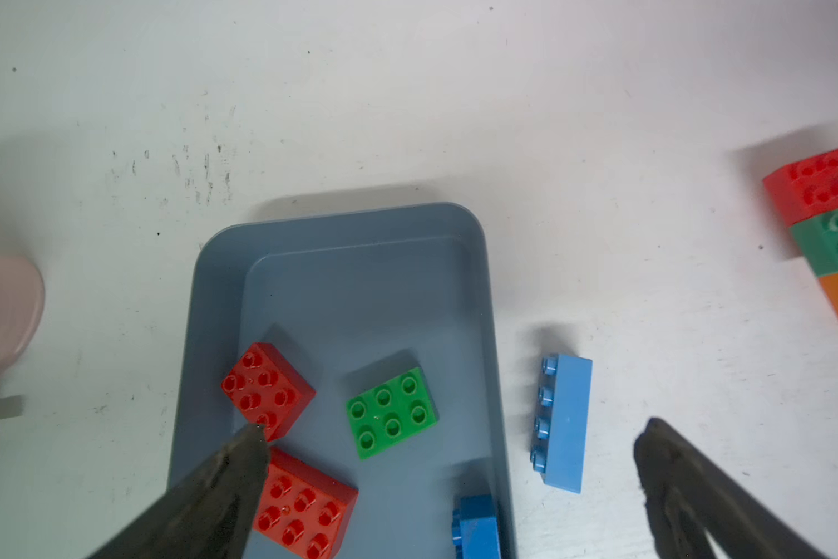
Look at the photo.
Q1. How far in front of the tool tip does the tray @ (332, 245) sit along the tool axis, ignoring sideways offset? [millimeters] Number only.
A1. 177

Q2. How far in front of the tool tip does the red brick @ (267, 390) sit along the tool axis, ignoring sideways offset? [millimeters] Number only.
A2. 103

Q3. How far in front of the tool tip does the blue bar @ (560, 422) sit along the tool axis, ignoring sideways offset? [millimeters] Number only.
A3. 76

Q4. How far in front of the tool tip does the blue brick @ (477, 531) sit along the tool axis, ignoring sideways offset? [millimeters] Number only.
A4. 44

Q5. How far in front of the tool tip does the light green brick @ (390, 412) sit along the tool axis, ignoring sideways offset? [millimeters] Number only.
A5. 90

